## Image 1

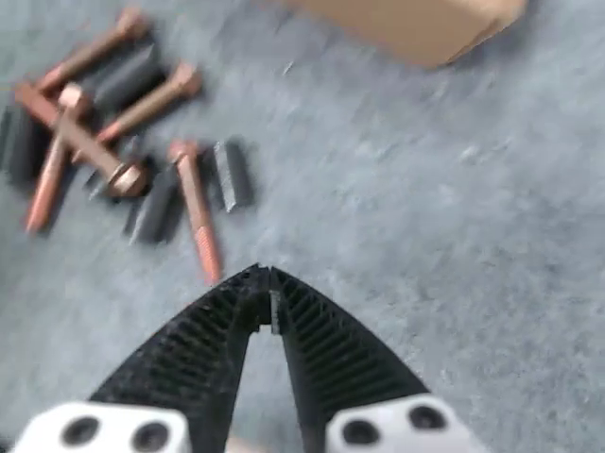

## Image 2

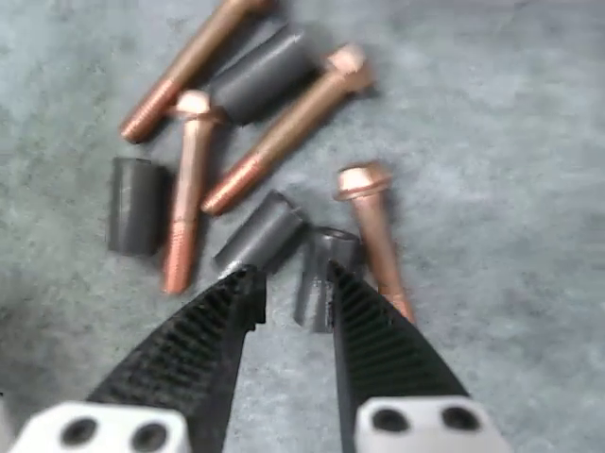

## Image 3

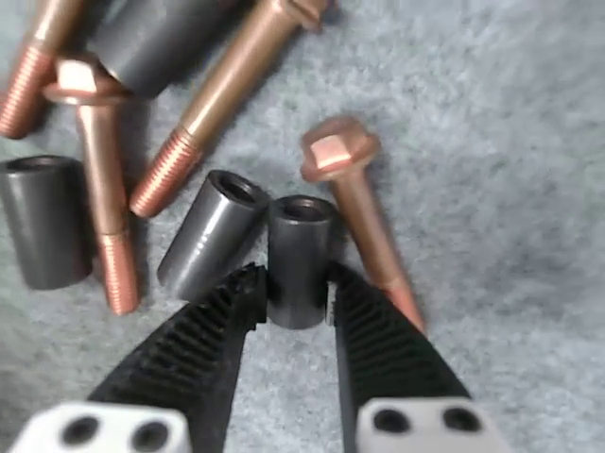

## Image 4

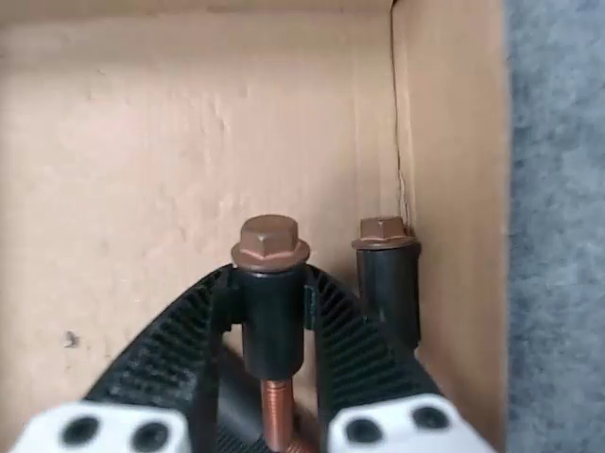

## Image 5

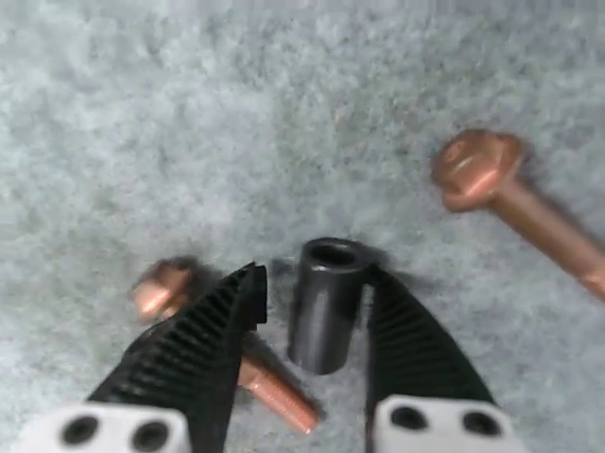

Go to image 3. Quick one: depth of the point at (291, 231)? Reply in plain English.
Relative to the camera, the point at (291, 231) sits at a depth of 4.3 in.
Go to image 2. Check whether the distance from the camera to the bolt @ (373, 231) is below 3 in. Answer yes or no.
no
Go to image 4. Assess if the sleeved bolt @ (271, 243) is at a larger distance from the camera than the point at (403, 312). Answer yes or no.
no
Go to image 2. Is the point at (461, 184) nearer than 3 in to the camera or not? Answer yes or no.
no
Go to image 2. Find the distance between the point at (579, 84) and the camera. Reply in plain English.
From where the picture was taken, the point at (579, 84) is about 5.1 in away.
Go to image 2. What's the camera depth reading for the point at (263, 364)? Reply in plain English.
By my estimate, the point at (263, 364) is 6.2 in from the camera.
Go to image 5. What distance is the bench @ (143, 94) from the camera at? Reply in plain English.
Relative to the camera, the bench @ (143, 94) sits at a depth of 3.8 in.
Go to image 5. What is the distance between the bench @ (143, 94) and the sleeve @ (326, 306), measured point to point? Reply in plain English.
Taking depth into account, the bench @ (143, 94) and the sleeve @ (326, 306) are 2.5 in apart.
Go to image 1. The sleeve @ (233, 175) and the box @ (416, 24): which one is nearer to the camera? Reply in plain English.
Of the sleeve @ (233, 175) and the box @ (416, 24), nearest the camera position is the box.
